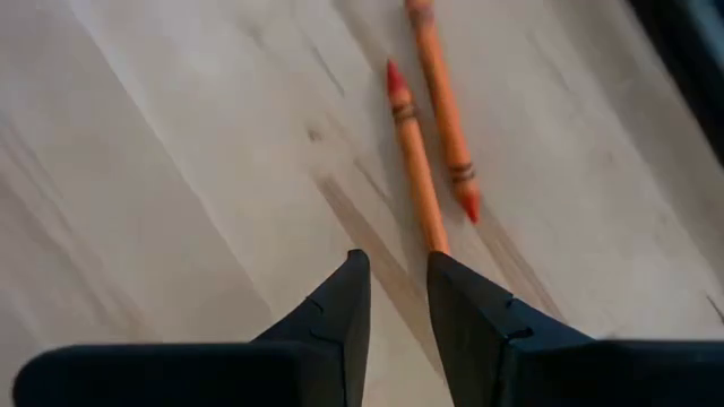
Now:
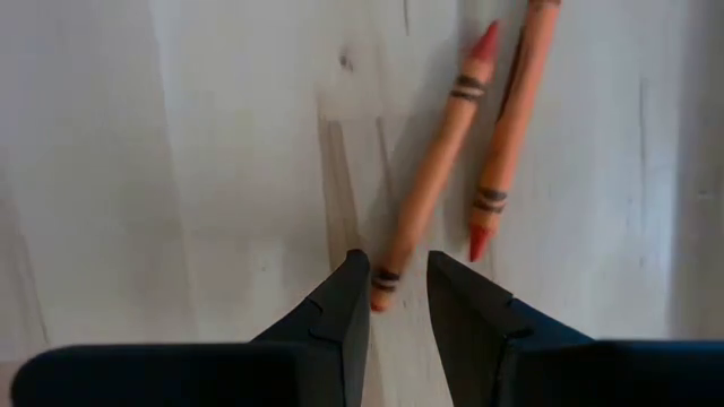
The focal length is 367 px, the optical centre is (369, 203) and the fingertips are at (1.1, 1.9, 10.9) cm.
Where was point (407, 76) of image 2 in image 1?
[359, 123]
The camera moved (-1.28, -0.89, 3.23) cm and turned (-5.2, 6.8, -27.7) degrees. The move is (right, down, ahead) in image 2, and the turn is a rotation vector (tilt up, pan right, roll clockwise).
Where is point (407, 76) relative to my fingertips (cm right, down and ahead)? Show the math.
In image 1: (359, 123)
Lens distortion: small
With the camera's turn undone = (359, 123) rotated by (5.2, -6.8, 27.7) degrees = (364, 82)
Parallax in x = 364 - 407 = -43 px
Pixels from centre = 364 - 369 = -5 px
Depth = (focal length × move right - pixels from centre × move ahead) / parallax = (367 × (-1.28) - (-5) × 3.23) / (-43) = (-469.76 - (-16.15)) / (-43) = -453.61 / (-43) = 10.5 cm
Right of the camera = (x - centre x) × depth / focal length = (407 - 369) × 10.5 / 367 = 1.1 cm
Down from the camera = (y - centre y) × depth / focal length = (76 - 203) × 10.5 / 367 = -3.6 cm
From the fingertips = (right, down, depth) - fingertips = (1.1, -3.6, 10.5) - (1.1, 1.9, 10.9) = (0.0, -5.5, -0.4) cm
Between the fingers? no
